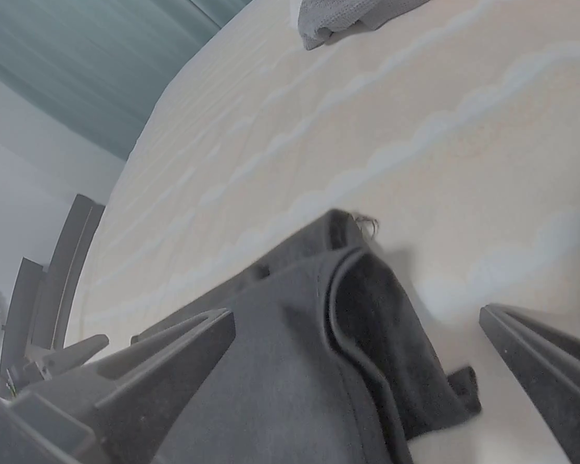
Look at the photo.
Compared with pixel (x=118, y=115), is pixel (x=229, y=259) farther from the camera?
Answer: no
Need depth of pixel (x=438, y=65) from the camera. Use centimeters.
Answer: 12.4 cm
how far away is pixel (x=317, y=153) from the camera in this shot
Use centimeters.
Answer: 17.5 cm
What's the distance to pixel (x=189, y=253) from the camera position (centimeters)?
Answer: 25.7 cm
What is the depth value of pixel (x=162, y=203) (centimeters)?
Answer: 38.0 cm
